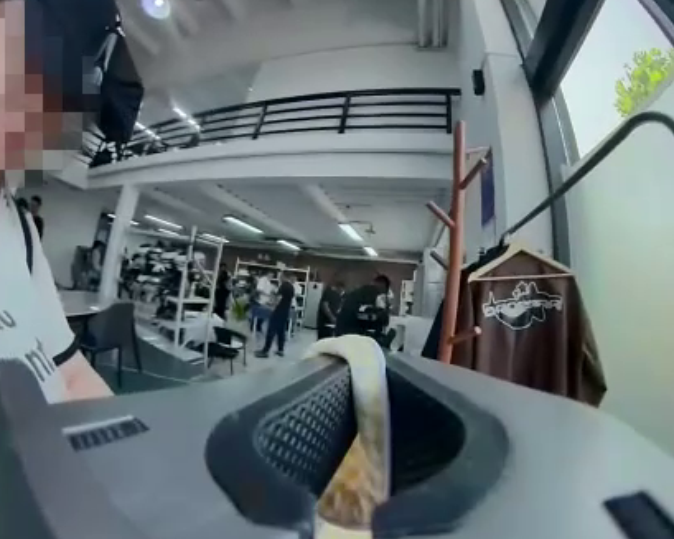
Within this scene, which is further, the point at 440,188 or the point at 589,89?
the point at 440,188

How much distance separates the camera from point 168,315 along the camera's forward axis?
10.764ft

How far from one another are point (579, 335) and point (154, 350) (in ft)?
13.38

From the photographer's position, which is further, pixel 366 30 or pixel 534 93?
pixel 366 30

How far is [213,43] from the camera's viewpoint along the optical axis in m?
3.56

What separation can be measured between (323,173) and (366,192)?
1.11 m

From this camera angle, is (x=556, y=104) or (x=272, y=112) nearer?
(x=556, y=104)

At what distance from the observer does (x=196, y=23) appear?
11.017 ft

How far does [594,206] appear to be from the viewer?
71.5 centimetres

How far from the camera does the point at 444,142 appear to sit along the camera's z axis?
2045 millimetres

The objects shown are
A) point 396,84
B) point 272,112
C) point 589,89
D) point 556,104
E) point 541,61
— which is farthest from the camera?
point 272,112

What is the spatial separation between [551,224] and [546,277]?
16.91 inches

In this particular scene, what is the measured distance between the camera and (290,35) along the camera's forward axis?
3.12 metres

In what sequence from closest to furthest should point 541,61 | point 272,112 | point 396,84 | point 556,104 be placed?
point 541,61, point 556,104, point 396,84, point 272,112

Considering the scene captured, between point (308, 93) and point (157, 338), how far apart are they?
4186mm

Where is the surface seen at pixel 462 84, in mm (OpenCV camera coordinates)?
(1365, -2031, 2070)

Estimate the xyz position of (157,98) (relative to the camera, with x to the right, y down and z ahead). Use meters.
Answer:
(-4.026, -3.443, 4.065)

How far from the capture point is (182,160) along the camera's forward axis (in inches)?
126.14

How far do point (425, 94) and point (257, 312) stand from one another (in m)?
5.24

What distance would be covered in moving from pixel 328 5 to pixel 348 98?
7.468ft

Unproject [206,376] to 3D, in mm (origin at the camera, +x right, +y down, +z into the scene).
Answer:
(-1510, 1263, 2748)

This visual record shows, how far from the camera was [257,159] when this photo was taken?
2.79 m

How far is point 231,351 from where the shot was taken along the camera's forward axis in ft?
12.84
